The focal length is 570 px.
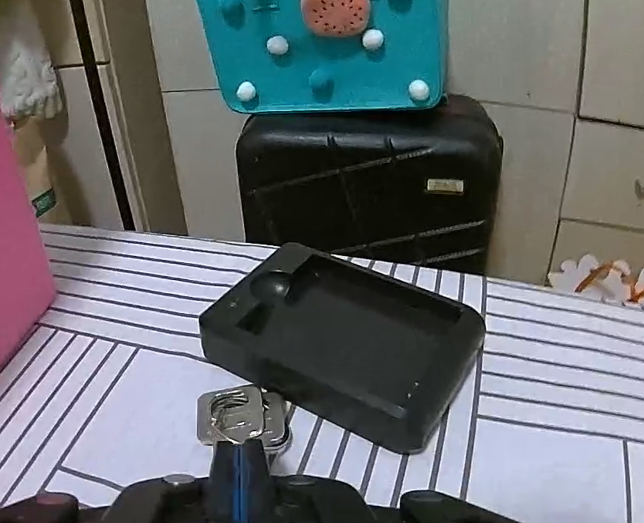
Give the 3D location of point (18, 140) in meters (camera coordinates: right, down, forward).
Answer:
(-0.602, -0.261, 1.037)

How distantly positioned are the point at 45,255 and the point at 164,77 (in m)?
0.821

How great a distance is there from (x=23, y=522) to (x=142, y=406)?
12.3 cm

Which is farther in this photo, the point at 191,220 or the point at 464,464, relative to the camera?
the point at 191,220

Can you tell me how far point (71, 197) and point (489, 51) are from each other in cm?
98.2

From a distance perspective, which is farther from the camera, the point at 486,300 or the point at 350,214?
the point at 350,214

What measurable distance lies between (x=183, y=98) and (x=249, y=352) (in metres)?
0.880

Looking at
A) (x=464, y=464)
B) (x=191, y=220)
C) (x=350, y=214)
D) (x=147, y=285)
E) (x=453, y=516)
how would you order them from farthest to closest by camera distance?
1. (x=191, y=220)
2. (x=350, y=214)
3. (x=147, y=285)
4. (x=464, y=464)
5. (x=453, y=516)

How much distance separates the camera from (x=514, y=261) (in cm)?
104.2

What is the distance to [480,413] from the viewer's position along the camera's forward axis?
19.0cm

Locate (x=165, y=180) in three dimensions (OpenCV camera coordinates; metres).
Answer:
(-0.349, -0.187, 1.266)

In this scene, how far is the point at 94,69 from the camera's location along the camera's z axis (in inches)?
29.31

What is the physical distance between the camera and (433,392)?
0.179 metres

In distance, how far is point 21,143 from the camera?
1040 mm

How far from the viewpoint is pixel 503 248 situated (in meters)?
1.033

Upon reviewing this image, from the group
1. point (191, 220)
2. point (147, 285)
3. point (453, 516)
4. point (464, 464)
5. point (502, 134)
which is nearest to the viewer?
point (453, 516)

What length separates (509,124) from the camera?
89.8cm

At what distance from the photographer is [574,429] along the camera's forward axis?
0.599 feet

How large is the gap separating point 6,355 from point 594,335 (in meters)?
0.244

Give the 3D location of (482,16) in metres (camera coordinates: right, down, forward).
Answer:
(0.255, -0.378, 0.808)

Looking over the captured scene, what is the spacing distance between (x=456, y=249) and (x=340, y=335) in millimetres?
617

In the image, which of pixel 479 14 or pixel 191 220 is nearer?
pixel 479 14

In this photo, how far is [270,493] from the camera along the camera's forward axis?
10.2 centimetres
